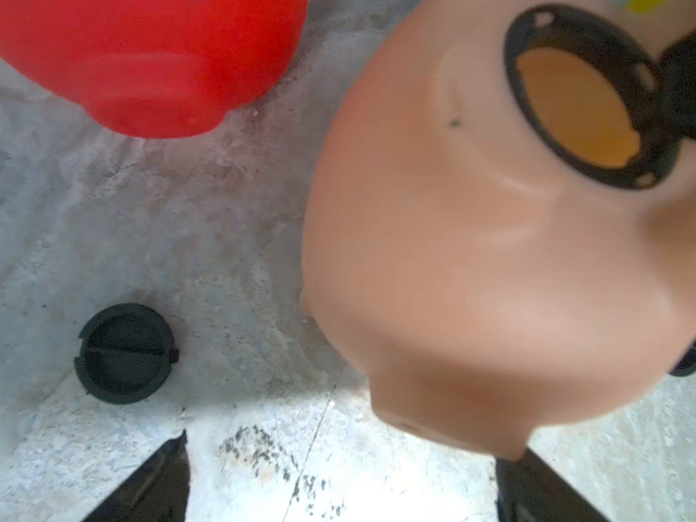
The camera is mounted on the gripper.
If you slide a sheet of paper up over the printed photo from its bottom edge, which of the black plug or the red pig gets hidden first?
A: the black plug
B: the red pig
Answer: A
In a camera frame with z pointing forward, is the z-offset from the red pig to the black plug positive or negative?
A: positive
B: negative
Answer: A
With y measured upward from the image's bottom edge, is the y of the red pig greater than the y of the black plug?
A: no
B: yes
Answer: B
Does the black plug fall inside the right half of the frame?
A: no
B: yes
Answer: A
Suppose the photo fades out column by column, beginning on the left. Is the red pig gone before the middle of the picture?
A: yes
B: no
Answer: A
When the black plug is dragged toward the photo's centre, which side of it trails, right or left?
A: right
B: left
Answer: B
